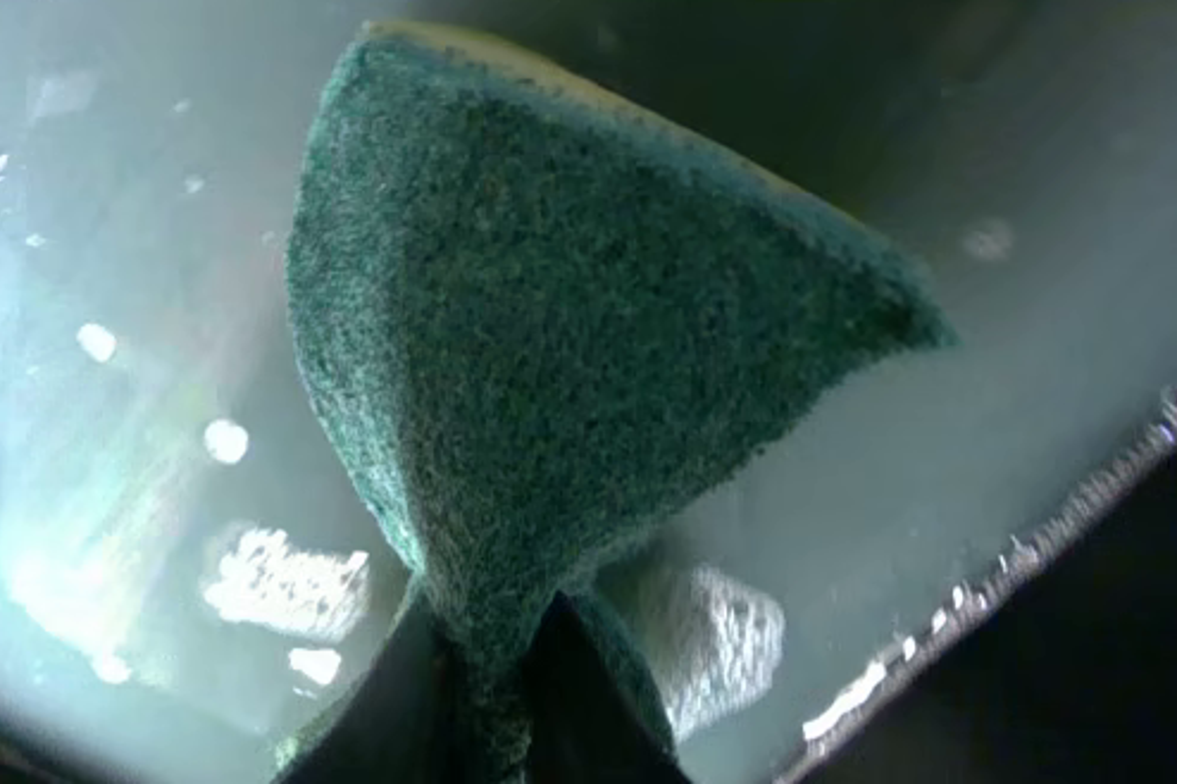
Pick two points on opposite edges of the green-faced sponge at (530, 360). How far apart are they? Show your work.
Real span ≈ 5.4 cm
Edges: (307, 143), (682, 509)
Span in the image = √((682 - 307)² + (509 - 143)²) = 524 px
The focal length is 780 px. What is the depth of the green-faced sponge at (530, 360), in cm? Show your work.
Depth = focal length · real span / span in the image = 780 · 5.4 / 524 = 8.0 cm
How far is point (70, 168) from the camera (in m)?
0.108
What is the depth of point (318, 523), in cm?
13.0
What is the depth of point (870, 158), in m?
0.084
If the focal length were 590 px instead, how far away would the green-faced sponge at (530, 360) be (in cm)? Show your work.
Depth = focal length · real span / span in the image = 590 · 5.4 / 524 = 6.1 cm
